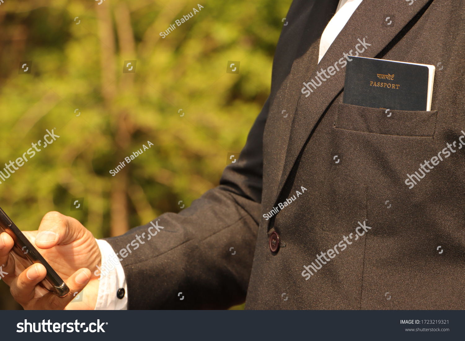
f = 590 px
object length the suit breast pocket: 9.7 cm
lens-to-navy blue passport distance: 58.4 cm
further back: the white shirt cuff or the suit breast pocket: the white shirt cuff
